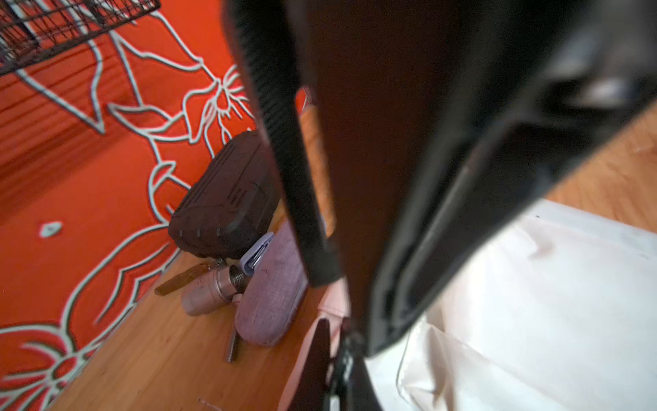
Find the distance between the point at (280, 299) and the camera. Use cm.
24.8cm
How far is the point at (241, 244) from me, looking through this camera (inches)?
12.3in
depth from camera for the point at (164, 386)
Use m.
0.253m
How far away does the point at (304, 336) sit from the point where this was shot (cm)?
24.6cm
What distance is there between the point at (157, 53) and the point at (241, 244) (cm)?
31.1cm
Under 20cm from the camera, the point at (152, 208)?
No
